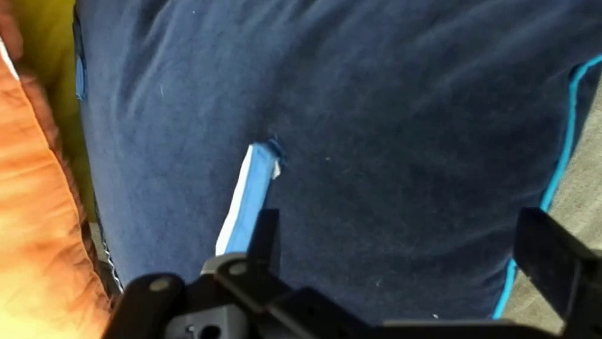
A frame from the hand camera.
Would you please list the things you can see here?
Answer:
Navy pillow, orange pillow, blue and white strip, yellowish fabric, greyish-beige fabric, black gripper
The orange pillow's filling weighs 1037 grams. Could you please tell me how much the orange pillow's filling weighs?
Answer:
1037 grams
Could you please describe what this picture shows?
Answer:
A dark gripper is positioned over a navy pillow with bright blue piping, with a small blue and white strip lying on it and an orange pillow off to the left.
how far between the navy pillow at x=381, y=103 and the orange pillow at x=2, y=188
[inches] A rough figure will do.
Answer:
12 inches
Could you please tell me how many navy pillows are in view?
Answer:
There is one navy pillow.
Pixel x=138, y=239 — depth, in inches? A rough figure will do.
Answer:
11 inches
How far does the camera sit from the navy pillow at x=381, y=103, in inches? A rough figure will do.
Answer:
6 inches
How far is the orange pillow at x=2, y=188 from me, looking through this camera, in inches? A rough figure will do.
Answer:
13 inches
